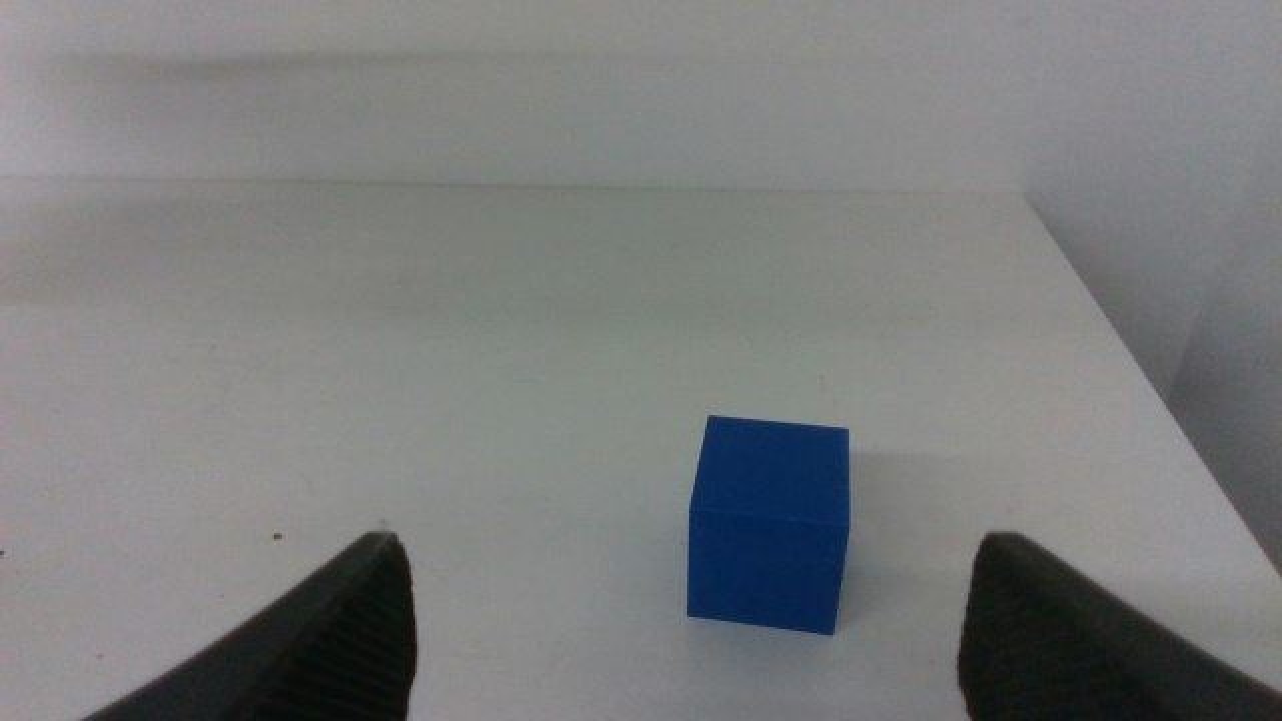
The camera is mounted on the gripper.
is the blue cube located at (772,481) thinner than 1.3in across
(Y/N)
N
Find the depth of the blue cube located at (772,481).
The blue cube located at (772,481) has a depth from the camera of 0.289m.
